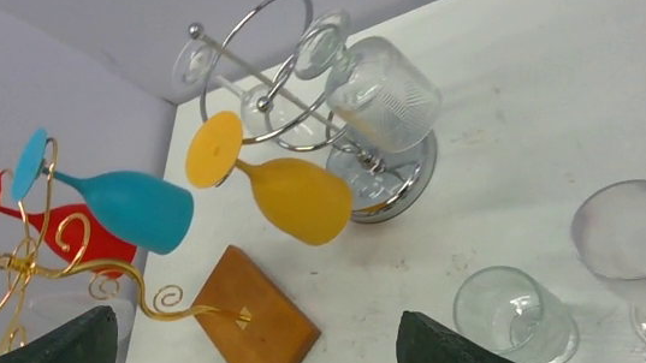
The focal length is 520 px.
Determine how far the end effector tips are from the goblet located at x=635, y=230. Use inches.
Answer: around 8.5 in
